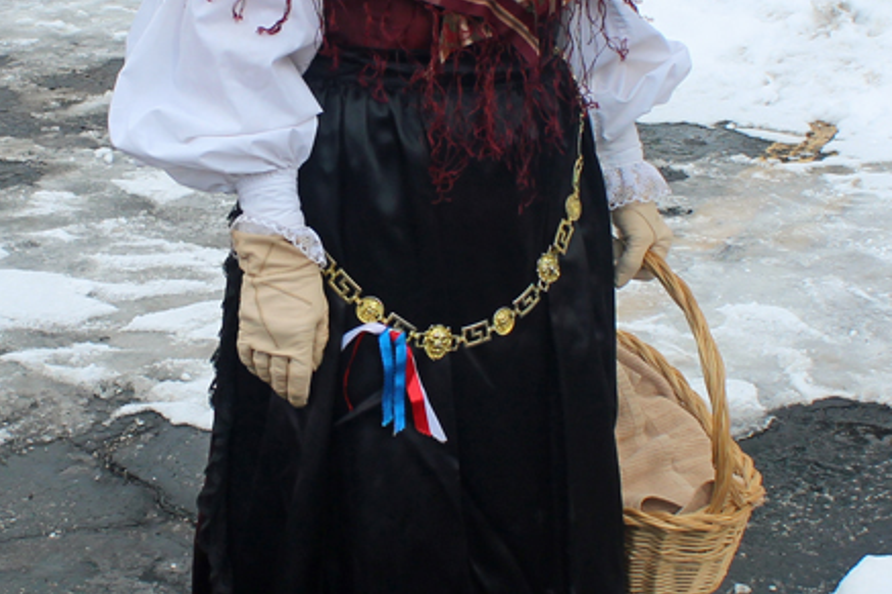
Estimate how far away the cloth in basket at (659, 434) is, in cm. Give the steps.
Edges: (625, 333), (640, 508)
True size ≈ 26.2 cm
Apparent size = √((640 − 625)² + (508 − 333)²) = 176 px
Focal length ≈ 1620 px
Depth = focal length × true size ÷ apparent size = 1620 × 26.2 ÷ 176 = 241.2 cm
